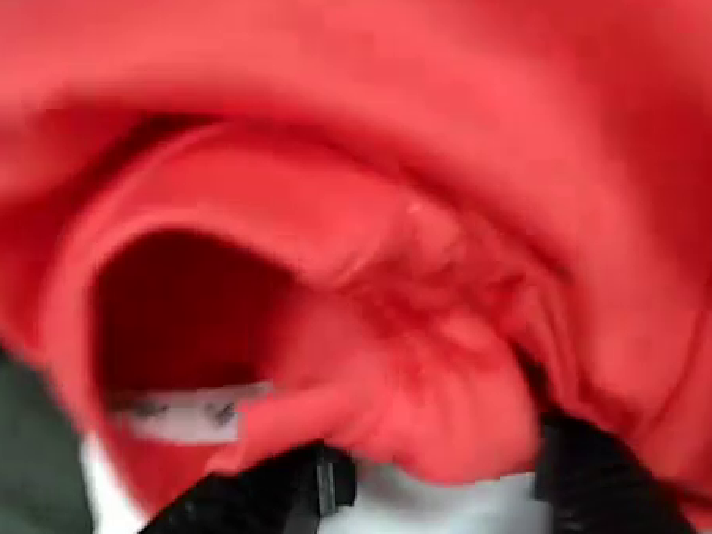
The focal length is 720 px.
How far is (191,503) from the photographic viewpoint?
0.323 feet

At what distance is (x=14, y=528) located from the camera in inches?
5.76

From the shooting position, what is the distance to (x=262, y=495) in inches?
3.99

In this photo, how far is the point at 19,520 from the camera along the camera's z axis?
0.15 m
